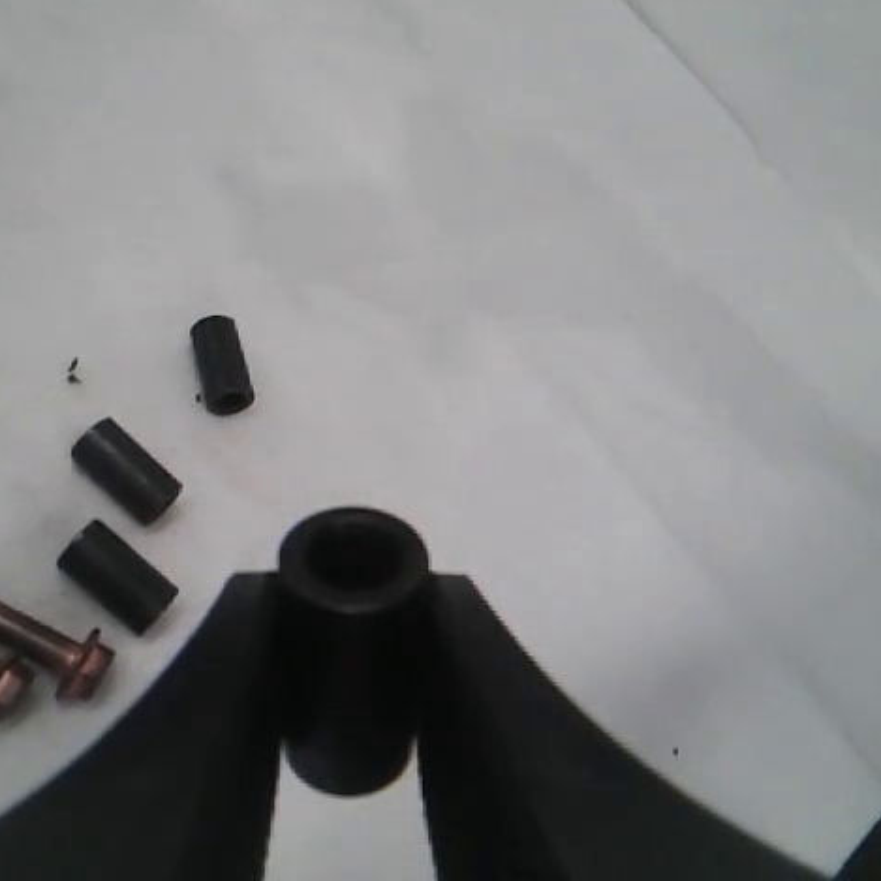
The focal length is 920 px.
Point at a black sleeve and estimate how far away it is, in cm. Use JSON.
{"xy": [352, 686], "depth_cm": 10.5}
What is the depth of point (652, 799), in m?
0.070
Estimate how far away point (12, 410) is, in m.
0.297
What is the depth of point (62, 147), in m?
0.372
